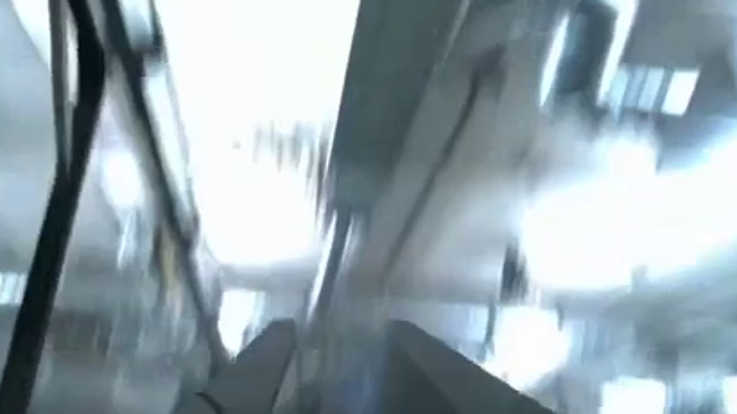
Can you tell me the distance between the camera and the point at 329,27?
1.808 meters

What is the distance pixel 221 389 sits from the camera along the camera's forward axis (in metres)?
0.074

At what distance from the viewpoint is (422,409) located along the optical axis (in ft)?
0.281

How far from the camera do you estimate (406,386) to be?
0.092 meters

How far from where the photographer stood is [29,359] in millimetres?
704

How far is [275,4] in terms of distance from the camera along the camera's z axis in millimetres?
1716

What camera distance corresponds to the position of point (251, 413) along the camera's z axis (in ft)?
0.220

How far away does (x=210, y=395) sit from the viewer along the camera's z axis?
70 millimetres

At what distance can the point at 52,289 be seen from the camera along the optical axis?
737 mm
